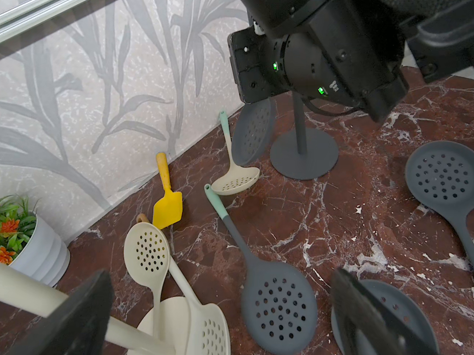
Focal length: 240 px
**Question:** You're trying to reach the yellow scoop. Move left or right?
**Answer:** Left

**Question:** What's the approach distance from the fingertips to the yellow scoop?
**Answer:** 13.2 inches

